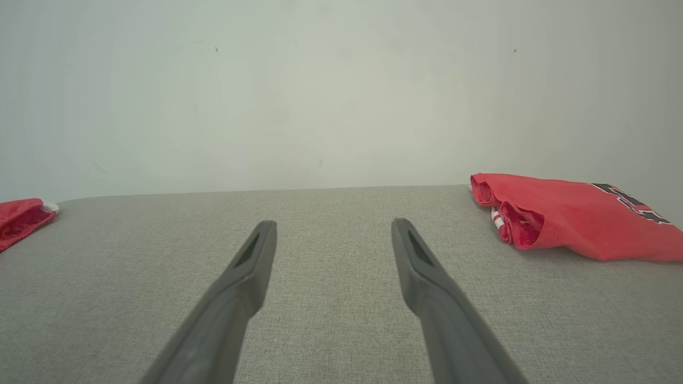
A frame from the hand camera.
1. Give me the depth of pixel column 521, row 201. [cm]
31.4 cm.
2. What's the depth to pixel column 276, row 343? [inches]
8.4 in.
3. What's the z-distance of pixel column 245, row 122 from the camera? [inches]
25.7 in.
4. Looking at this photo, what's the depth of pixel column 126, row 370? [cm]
20.3 cm.
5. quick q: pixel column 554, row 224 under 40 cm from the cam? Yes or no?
Yes.
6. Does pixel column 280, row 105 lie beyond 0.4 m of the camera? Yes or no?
Yes.
